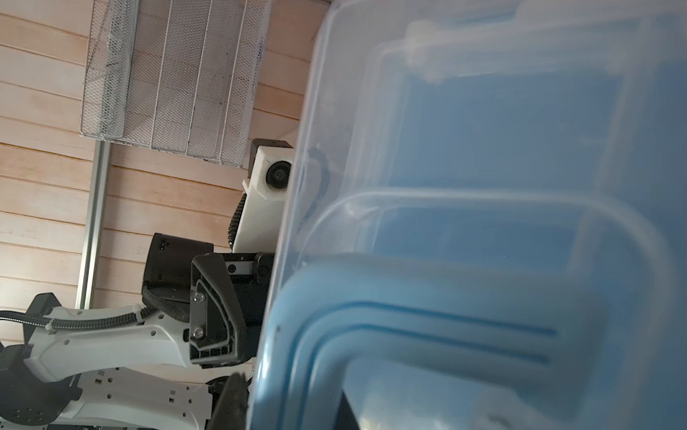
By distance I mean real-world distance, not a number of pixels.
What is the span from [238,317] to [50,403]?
1.171 feet

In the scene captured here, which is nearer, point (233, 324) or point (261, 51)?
point (233, 324)

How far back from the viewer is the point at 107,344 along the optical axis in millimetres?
301

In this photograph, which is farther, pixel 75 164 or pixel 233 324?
pixel 75 164

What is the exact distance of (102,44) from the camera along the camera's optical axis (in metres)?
0.524

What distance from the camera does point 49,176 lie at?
586 mm

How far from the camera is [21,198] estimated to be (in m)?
0.569

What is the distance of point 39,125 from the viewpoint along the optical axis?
562 millimetres

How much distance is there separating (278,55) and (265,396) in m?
0.771

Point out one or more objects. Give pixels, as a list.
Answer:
- handle [434,322]

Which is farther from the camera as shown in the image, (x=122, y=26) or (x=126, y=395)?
(x=122, y=26)

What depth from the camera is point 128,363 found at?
1.028 ft

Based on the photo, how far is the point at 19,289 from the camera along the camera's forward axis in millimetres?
595

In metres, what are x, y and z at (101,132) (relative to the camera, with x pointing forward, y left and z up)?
(0.551, 0.477, 0.154)

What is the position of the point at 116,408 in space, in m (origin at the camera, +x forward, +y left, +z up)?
(0.374, 0.294, -0.238)

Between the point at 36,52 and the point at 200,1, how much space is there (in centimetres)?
35.3

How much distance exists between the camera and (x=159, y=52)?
0.591m

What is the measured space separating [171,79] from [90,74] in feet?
0.483
